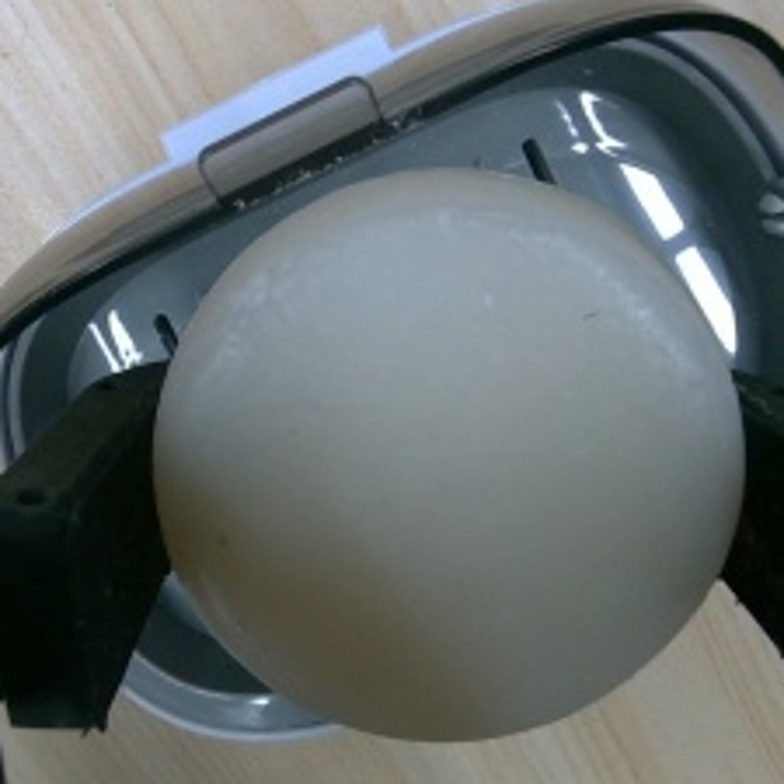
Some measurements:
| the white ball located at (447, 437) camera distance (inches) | 3.0 |
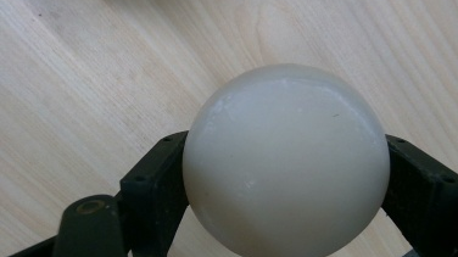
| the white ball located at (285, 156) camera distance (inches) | 2.9 |
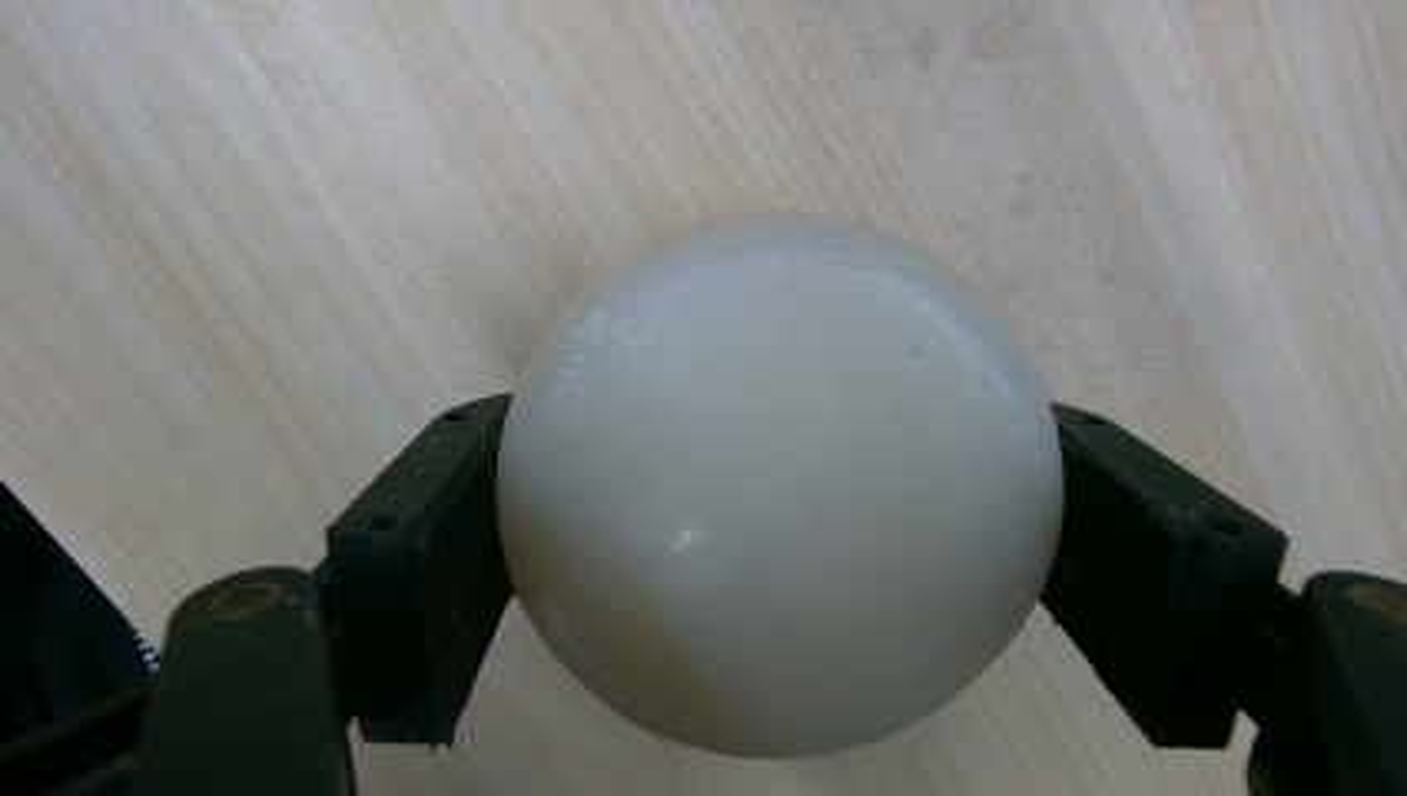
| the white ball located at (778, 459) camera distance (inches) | 2.9 |
